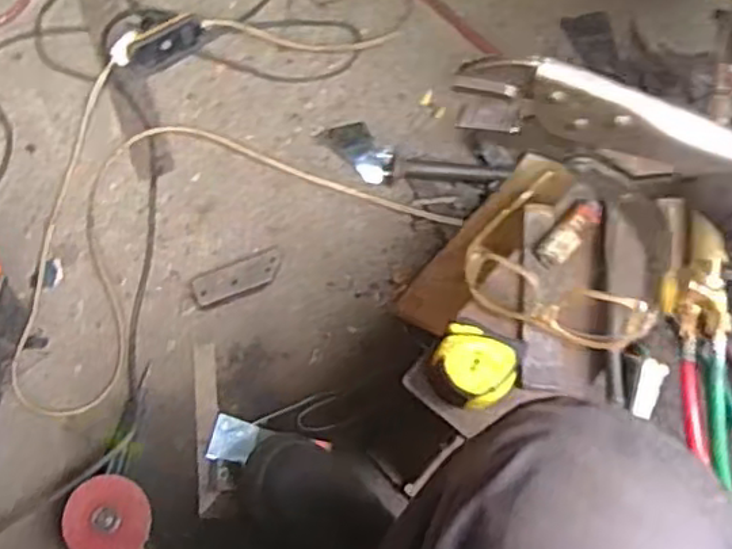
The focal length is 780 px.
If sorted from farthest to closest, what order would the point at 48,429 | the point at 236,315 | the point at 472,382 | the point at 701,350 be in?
the point at 236,315
the point at 48,429
the point at 701,350
the point at 472,382

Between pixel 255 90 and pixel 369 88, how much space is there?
6.34 inches

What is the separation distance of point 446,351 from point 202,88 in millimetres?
640

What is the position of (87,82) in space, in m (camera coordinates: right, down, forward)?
(-0.405, -0.280, 1.116)

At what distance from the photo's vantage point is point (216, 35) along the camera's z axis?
3.756 feet

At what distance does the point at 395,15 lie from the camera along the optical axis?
3.814ft

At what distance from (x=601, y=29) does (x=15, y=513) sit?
3.358ft

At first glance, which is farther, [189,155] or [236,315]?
[189,155]

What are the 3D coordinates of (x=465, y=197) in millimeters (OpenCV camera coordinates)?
(125, -99, 1049)

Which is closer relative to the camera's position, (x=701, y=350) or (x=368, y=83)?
(x=701, y=350)

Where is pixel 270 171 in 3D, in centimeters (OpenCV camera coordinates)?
(-13.0, -13.7, 105.3)

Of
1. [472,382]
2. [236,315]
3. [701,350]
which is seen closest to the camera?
[472,382]

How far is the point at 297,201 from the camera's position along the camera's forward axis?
40.62 inches

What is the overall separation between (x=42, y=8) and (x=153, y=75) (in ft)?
0.708

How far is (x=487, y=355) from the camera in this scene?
2.139 ft

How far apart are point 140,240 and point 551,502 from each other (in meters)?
0.771

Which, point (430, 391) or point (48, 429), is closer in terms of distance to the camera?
point (430, 391)

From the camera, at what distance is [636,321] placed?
682 millimetres

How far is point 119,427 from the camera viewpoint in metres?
0.884

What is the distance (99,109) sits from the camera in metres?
1.095

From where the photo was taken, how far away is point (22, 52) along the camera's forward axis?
3.681ft

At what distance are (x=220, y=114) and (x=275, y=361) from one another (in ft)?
1.224

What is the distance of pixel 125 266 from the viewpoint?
3.237ft
